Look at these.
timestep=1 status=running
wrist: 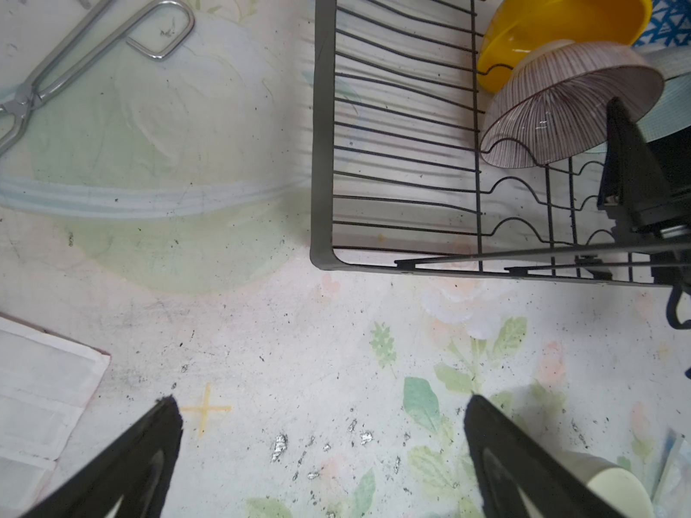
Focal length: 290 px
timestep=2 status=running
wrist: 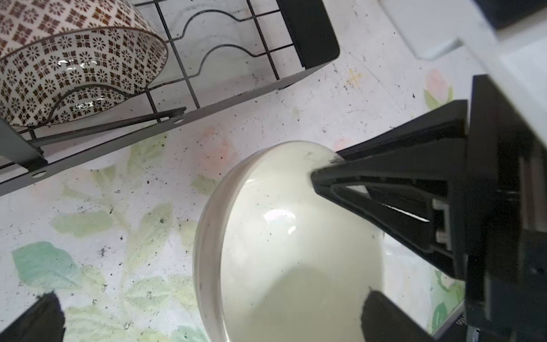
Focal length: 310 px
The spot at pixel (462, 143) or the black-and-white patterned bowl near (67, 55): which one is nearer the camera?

spot at pixel (462, 143)

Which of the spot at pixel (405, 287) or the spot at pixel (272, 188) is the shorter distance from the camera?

spot at pixel (272, 188)

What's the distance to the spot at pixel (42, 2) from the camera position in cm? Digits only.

12.5

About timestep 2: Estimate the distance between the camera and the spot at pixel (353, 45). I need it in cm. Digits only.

38.7

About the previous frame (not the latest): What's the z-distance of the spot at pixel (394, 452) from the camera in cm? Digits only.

24.6

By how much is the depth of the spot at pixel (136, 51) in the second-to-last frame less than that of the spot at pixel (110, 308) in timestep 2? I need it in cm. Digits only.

4.7

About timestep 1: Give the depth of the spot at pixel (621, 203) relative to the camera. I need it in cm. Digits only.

20.9

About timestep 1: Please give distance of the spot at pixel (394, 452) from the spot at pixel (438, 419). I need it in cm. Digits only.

4.7

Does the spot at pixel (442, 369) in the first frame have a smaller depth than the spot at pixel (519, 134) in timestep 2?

No

